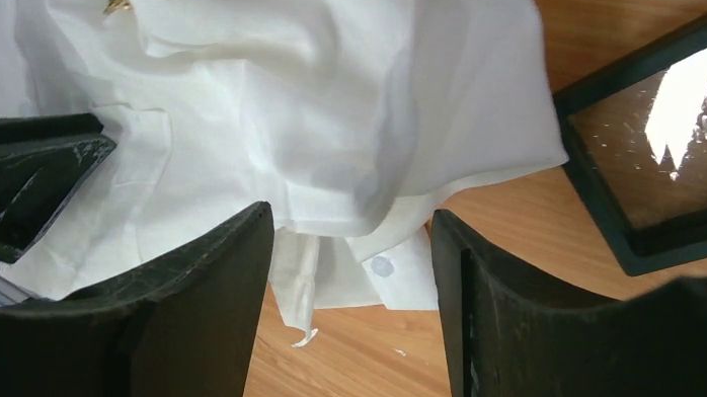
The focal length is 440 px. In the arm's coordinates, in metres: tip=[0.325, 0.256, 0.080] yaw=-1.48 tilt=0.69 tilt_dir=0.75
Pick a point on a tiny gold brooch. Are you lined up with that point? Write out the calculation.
Tiny gold brooch: pixel (113, 1)
Going straight down, the gripper lands at: (354, 209)
Offset right in the picture ≈ -0.144 m
Offset up in the picture ≈ 0.071 m
Picture right, in the arm's axes = (cos(yaw), sin(yaw)) = (cos(-1.48), sin(-1.48)) = (0.091, -0.996)
Picture up, in the arm's axes = (-sin(yaw), cos(yaw)) = (0.996, 0.091)
Move = offset right · picture right + offset up · picture up = -0.144 · (0.091, -0.996) + 0.071 · (0.996, 0.091) = (0.058, 0.150) m
New position = tip + move = (0.325, 0.256) + (0.058, 0.150) = (0.383, 0.406) m
Length of the move = √(0.058² + 0.150²) = 0.161 m
Lined up (within 0.02 m)? 0.161 ≥ 0.02, so no
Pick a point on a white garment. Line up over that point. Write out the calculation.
White garment: pixel (313, 79)
Going straight down, the gripper lands at: (354, 209)
Offset right in the picture ≈ -0.036 m
Offset up in the picture ≈ 0.038 m
Picture right, in the arm's axes = (cos(yaw), sin(yaw)) = (cos(-1.48), sin(-1.48)) = (0.091, -0.996)
Picture up, in the arm's axes = (-sin(yaw), cos(yaw)) = (0.996, 0.091)
Move = offset right · picture right + offset up · picture up = -0.036 · (0.091, -0.996) + 0.038 · (0.996, 0.091) = (0.035, 0.039) m
New position = tip + move = (0.325, 0.256) + (0.035, 0.039) = (0.360, 0.295) m
Length of the move = √(0.035² + 0.039²) = 0.052 m
Already lined up (within 0.02 m)? 0.052 ≥ 0.02, so no
